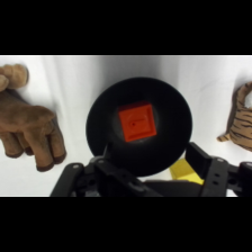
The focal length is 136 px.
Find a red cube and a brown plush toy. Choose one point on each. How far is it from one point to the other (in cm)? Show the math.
Red cube: pixel (136, 122), depth ≈ 22.9 cm
Brown plush toy: pixel (28, 126), depth ≈ 22.5 cm
Difference across the image ≈ 17.9 cm
Depth difference = 22.9 − 22.5 = 0.4 cm
Straight-line distance = √(difference across the image² + depth difference²) = √(17.9² + 0.4²) = 17.9 cm
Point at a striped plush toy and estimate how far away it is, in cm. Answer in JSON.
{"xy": [239, 115], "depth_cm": 26.2}
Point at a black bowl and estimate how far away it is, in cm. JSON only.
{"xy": [99, 121], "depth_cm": 24.9}
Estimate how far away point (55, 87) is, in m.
0.256
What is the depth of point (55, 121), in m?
0.276
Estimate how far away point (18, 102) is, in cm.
23.1
